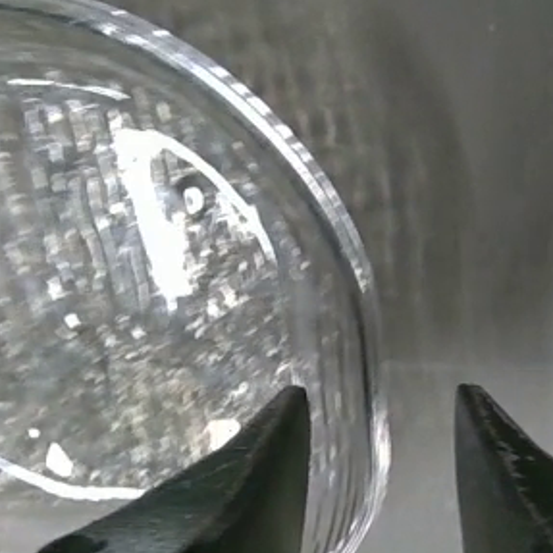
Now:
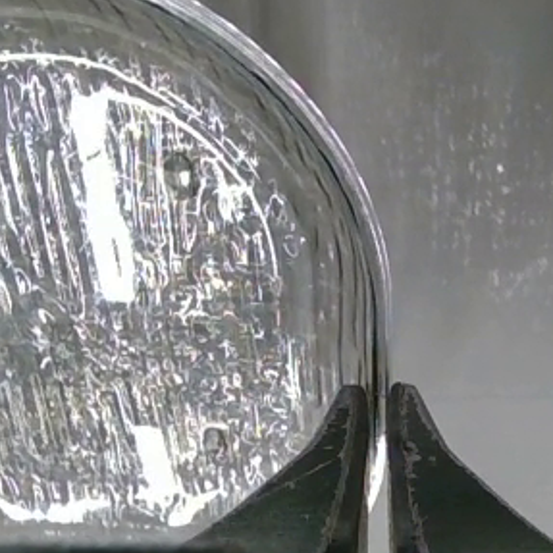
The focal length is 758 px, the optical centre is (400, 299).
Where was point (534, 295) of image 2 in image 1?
out of view
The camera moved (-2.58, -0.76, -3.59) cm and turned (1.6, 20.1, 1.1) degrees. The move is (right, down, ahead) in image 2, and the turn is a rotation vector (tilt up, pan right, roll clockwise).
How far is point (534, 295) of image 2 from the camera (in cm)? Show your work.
Same point in image 1: out of view, so can't triangulate
Estimated depth ≈ 18.1 cm
